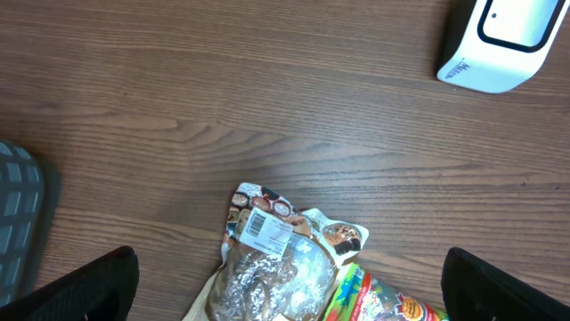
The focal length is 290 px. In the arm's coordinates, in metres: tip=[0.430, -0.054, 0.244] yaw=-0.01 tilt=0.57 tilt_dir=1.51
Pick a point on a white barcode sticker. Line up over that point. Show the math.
White barcode sticker: at (265, 234)
Going straight down, the gripper lands at: (279, 214)
Gap right in the picture ≈ -0.014 m
Gap up in the picture ≈ -0.020 m
Picture right, in the arm's axes = (cos(yaw), sin(yaw)) = (cos(-0.01), sin(-0.01)) = (1.000, -0.010)
Picture up, in the arm's axes = (-sin(yaw), cos(yaw)) = (0.010, 1.000)
Move = gap right × picture right + gap up × picture up = -0.014 × (1.000, -0.010) + (-0.020) × (0.010, 1.000) = (-0.014, -0.020) m
New position = tip + move = (0.430, -0.054) + (-0.014, -0.020) = (0.416, -0.074) m
Distance to move = √((-0.014)² + (-0.020)²) = 0.024 m
Already lined up (within 0.02 m)? 0.024 ≥ 0.02, so no
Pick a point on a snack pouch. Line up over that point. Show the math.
Snack pouch: at (291, 249)
Going straight down, the gripper lands at: (279, 214)
Gap right in the picture ≈ 0.013 m
Gap up in the picture ≈ -0.035 m
Picture right, in the arm's axes = (cos(yaw), sin(yaw)) = (cos(-0.01), sin(-0.01)) = (1.000, -0.010)
Picture up, in the arm's axes = (-sin(yaw), cos(yaw)) = (0.010, 1.000)
Move = gap right × picture right + gap up × picture up = 0.013 × (1.000, -0.010) + (-0.035) × (0.010, 1.000) = (0.013, -0.035) m
New position = tip + move = (0.430, -0.054) + (0.013, -0.035) = (0.443, -0.089) m
Distance to move = √(0.013² + (-0.035)²) = 0.037 m
Already lined up (within 0.02 m)? 0.037 ≥ 0.02, so no
